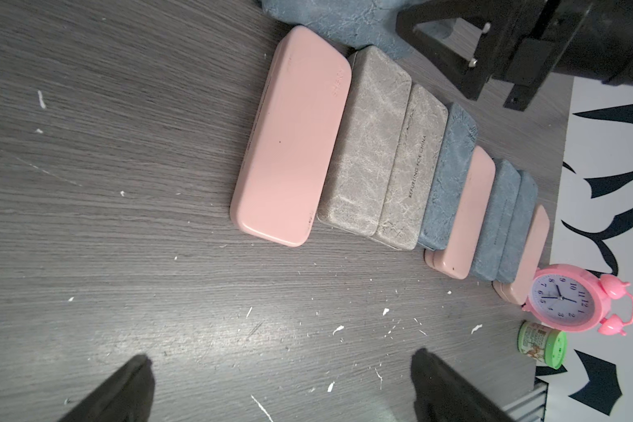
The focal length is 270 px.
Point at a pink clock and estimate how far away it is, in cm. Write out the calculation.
Position in the image: (570, 299)
Edges: (574, 331), (588, 272)
Span in pixels = sqrt((588 - 574)**2 + (331 - 272)**2) = 61 px
True span ~ 9.9 cm
Distance = focal length * true span / span in pixels = 270 * 9.9 / 61 = 43.8 cm
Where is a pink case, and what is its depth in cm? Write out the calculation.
Position in the image: (308, 82)
Edges: (265, 238), (320, 37)
Span in pixels = sqrt((320 - 265)**2 + (238 - 37)**2) = 208 px
True span ~ 15.6 cm
Distance = focal length * true span / span in pixels = 270 * 15.6 / 208 = 20.2 cm
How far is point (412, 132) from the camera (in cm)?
28.7
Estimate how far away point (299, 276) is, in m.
0.270
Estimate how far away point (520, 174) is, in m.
0.424
